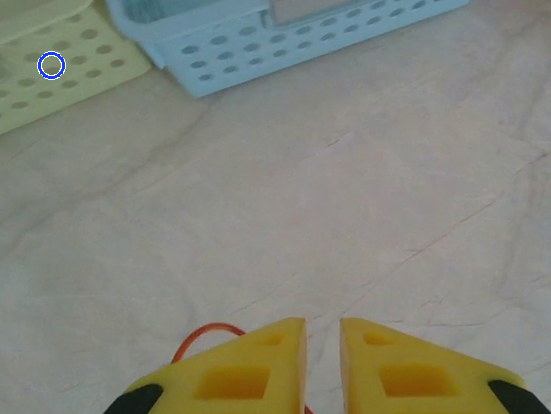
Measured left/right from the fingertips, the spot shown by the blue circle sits 5 inches to the left.
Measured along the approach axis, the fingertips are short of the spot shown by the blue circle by 6 inches.
